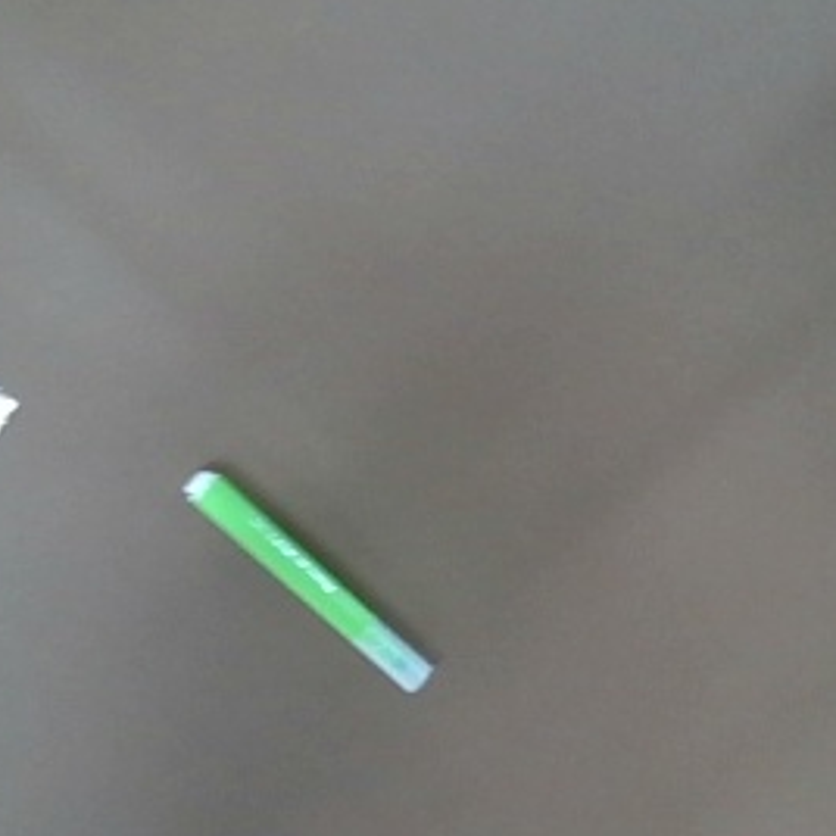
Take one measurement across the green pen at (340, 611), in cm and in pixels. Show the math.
Physical size ≈ 13.4 cm
Endpoints: (197, 477), (420, 685)
Size in pixels = √((420 - 197)² + (685 - 477)²) = 305 px
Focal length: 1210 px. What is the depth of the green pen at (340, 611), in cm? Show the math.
Distance = focal length · physical size / size in pixels = 1210 · 13.4 / 305 = 53.2 cm
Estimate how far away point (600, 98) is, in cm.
43.9
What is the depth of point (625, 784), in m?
0.549
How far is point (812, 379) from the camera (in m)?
0.472
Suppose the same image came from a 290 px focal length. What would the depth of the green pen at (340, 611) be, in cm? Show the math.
Distance = focal length · physical size / size in pixels = 290 · 13.4 / 305 = 12.7 cm
